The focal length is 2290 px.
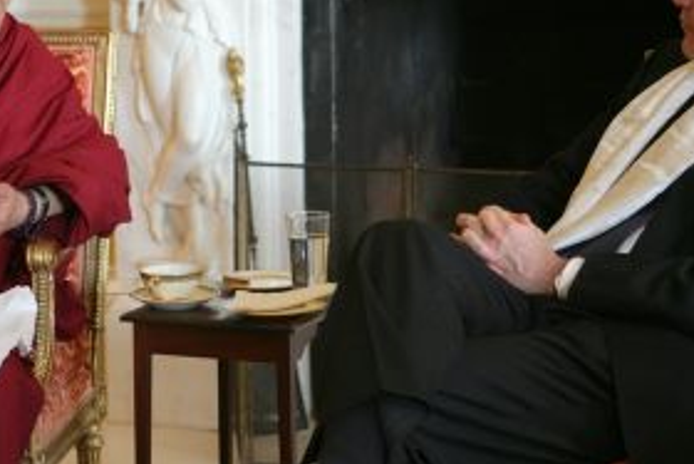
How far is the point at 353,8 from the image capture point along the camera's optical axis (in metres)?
5.49

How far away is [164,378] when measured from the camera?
5378 millimetres

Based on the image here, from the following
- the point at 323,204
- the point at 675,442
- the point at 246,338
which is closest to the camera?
the point at 675,442

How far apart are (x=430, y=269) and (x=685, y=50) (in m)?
0.59

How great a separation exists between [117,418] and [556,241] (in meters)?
1.92

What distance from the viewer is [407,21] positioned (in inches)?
216

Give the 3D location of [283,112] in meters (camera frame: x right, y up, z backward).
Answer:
(-0.15, 0.28, -5.39)

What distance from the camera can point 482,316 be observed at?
3.65m

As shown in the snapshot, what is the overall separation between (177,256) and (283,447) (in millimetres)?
1399

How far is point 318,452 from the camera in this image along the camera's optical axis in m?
3.48

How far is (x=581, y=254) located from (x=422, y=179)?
4.61 ft

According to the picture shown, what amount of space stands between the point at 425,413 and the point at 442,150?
208 cm

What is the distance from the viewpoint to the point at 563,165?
3993 millimetres

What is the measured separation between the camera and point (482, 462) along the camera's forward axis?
345 centimetres

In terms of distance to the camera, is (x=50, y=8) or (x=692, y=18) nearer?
(x=692, y=18)

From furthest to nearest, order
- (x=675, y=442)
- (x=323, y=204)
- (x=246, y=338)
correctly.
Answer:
(x=323, y=204) > (x=246, y=338) > (x=675, y=442)

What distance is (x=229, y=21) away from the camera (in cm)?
528

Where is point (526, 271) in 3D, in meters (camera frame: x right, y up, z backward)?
(0.28, -0.06, -3.61)

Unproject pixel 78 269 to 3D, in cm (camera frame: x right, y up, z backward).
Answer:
(-49, -7, -420)

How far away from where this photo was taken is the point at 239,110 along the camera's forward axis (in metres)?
5.29

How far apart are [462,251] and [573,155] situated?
43 centimetres

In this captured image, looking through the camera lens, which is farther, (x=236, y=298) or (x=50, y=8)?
(x=50, y=8)
